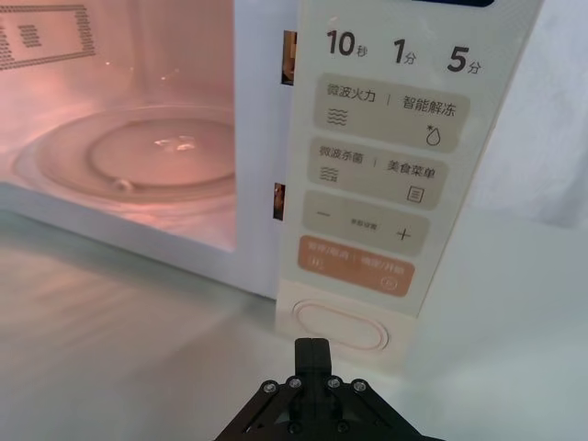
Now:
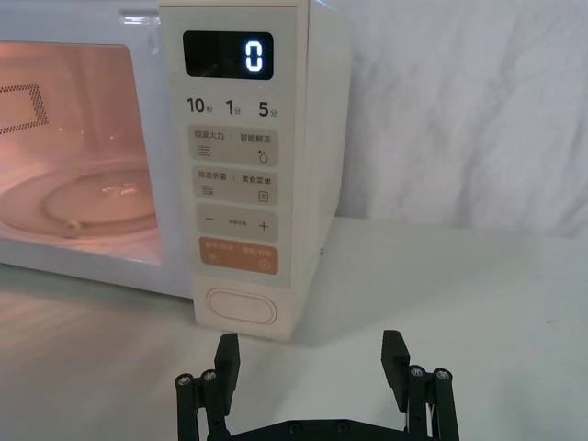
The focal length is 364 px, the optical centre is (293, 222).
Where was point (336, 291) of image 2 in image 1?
[436, 301]
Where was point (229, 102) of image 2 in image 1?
[399, 42]
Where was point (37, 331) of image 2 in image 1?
[80, 316]
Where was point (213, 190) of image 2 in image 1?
[338, 176]
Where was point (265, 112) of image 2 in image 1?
[459, 65]
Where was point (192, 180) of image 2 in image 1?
[308, 158]
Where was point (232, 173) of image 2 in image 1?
[375, 155]
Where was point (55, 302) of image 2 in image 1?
[101, 279]
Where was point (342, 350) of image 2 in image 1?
[455, 388]
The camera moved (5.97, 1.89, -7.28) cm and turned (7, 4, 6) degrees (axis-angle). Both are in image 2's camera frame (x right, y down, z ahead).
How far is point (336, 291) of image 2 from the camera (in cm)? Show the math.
Match in image 1: (436, 301)
Lens distortion: small
Without the rotation = (436, 301) rotated by (-7, -4, -6) degrees = (421, 332)
Disparity in x = 421 - 336 = 85 px
Pixels from centre = 421 - 293 = 128 px
Depth = (focal length × move right - pixels from centre × move ahead) / disparity = (364 × 5.97 - 128 × (-7.28)) / 85 = (2173.08 - (-931.84)) / 85 = 3104.92 / 85 = 36.5 cm
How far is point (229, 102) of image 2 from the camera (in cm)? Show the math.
Match in image 1: (399, 42)
Lens distortion: small
Without the rotation = (399, 42) rotated by (-7, -4, -6) degrees = (352, 89)
Disparity in x = 352 - 229 = 123 px
Pixels from centre = 352 - 293 = 59 px
Depth = (focal length × move right - pixels from centre × move ahead) / disparity = (364 × 5.97 - 59 × (-7.28)) / 123 = (2173.08 - (-429.52)) / 123 = 2602.6 / 123 = 21.2 cm
